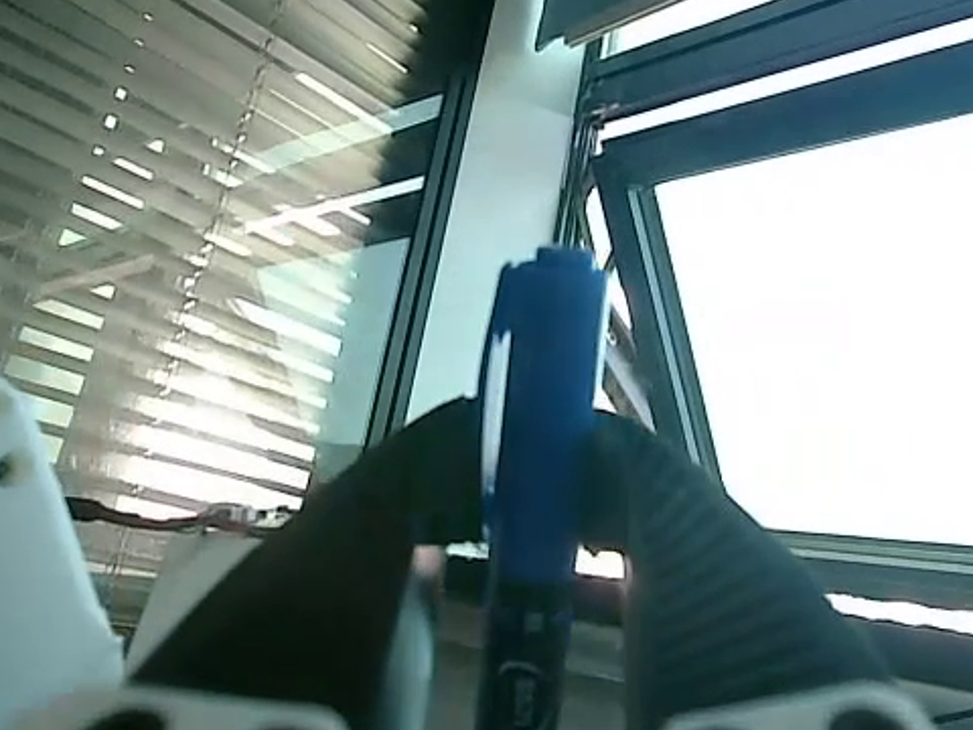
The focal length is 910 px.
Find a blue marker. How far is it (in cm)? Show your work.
Location: (540, 420)
Edges: (483, 489), (577, 500)
Size in the image = √((577 - 483)² + (500 - 489)²) = 95 px
Physical size ≈ 1.2 cm
Depth = focal length × physical size / size in the image = 910 × 1.2 / 95 = 11.5 cm
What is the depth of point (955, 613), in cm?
83.6
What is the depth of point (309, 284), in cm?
75.3
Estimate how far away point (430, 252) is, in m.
0.817
